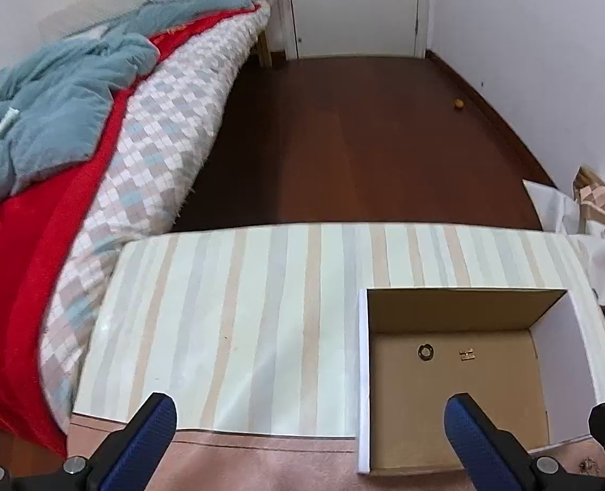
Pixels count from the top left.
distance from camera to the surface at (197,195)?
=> about 1.122 meters
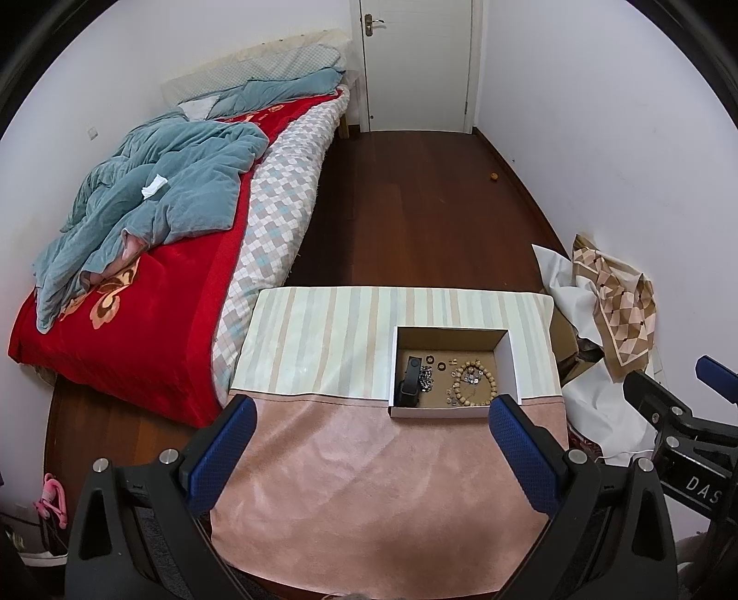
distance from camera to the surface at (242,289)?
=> about 0.522 meters
